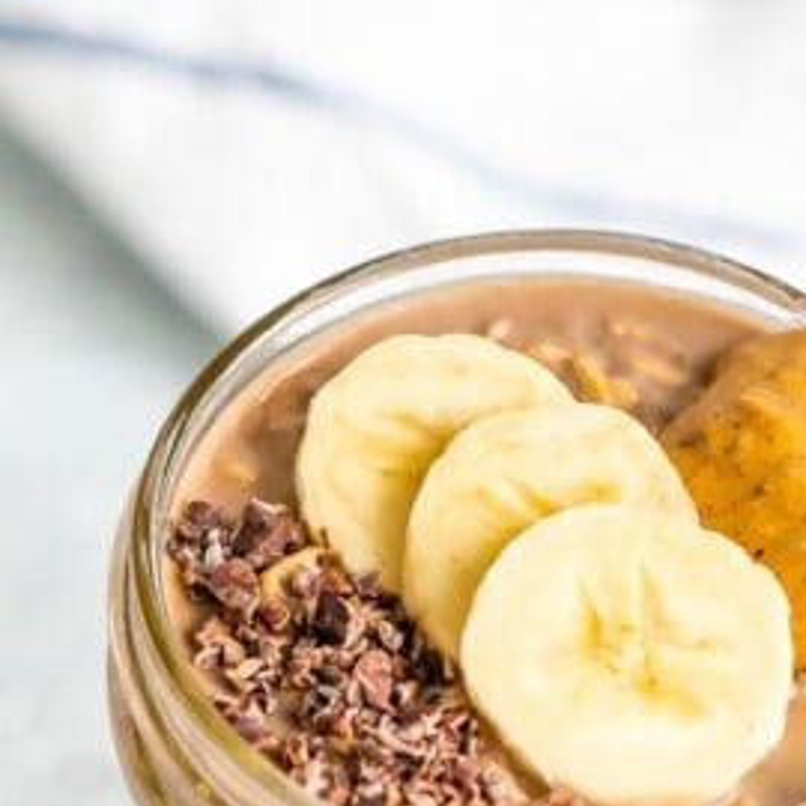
Operator: Please report the distance between the lens and the spot at 225,777. Answer in a sentence.
Robot: That's 50.7 centimeters.
Operator: Who's farther from the camera here, the banana slice at 631,658 or the spot at 252,55? Answer in a sentence.
Robot: The spot at 252,55 sits farther back.
Operator: How far is the spot at 168,189 from where the picture was taken? Answer in a sentence.
Robot: It's 67.5 centimeters away.
Operator: How much distance separates the camera from the spot at 700,341? Answer in a sentence.
Robot: It's about 54.2 centimeters away.
Operator: Estimate, in the real 3D scene, the distance from the banana slice at 631,658 to the spot at 225,777. Tell me briefly.
Robot: Close to 4.0 centimeters.
